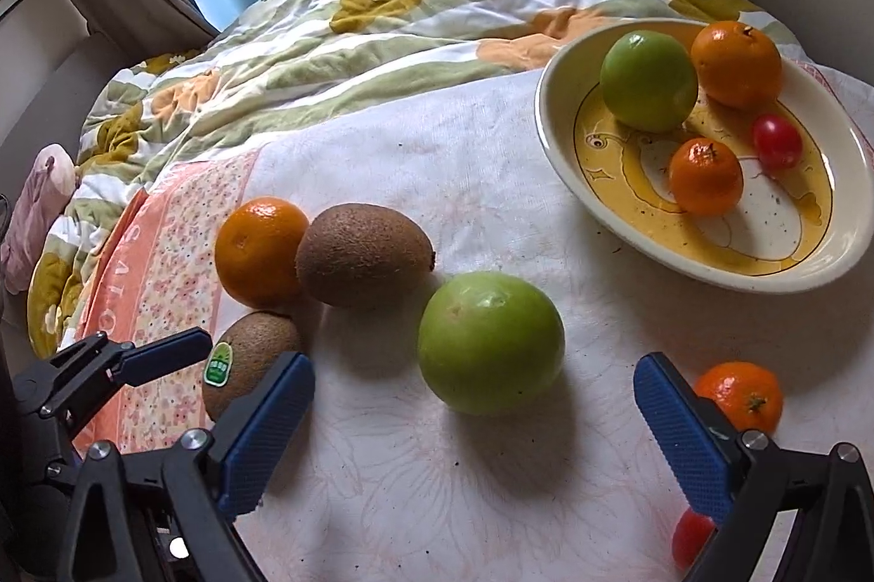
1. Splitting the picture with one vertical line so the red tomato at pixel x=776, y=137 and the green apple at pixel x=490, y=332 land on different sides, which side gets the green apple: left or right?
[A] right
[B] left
[B]
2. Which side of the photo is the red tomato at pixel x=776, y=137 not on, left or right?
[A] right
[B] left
[B]
